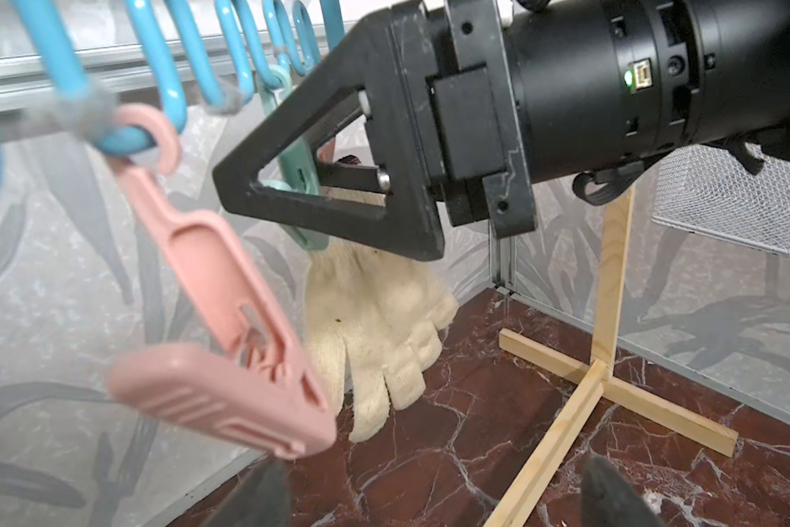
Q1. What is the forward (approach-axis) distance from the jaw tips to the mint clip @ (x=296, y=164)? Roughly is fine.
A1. About 10 cm.

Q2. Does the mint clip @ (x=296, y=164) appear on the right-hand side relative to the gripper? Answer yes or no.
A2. No

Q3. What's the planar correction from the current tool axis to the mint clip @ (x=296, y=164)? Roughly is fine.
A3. Left 5 cm, then up 3 cm.

